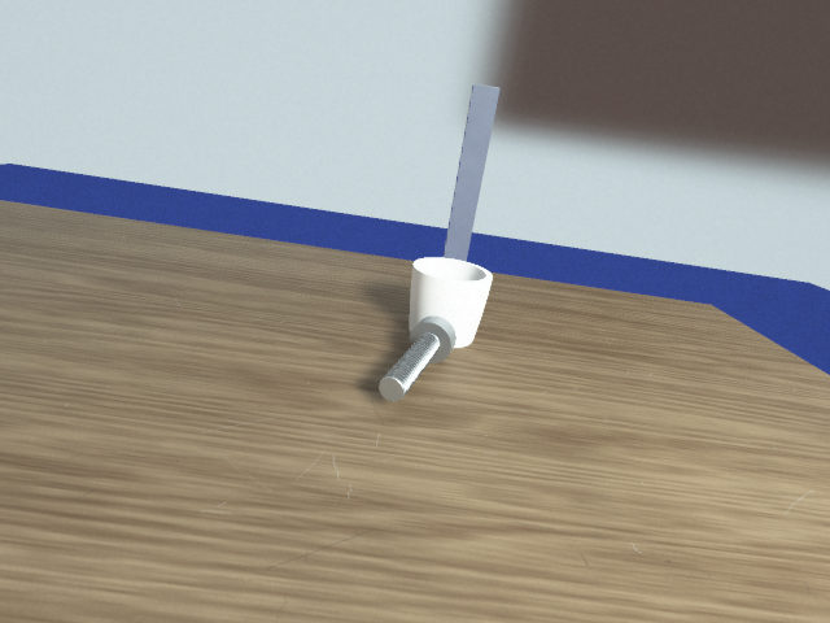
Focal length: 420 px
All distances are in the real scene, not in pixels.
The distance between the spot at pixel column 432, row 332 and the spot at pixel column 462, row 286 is 30 millimeters.
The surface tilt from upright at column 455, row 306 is 4°.
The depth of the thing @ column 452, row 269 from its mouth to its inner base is 36 millimeters.
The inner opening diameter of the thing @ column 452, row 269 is 39 millimeters.
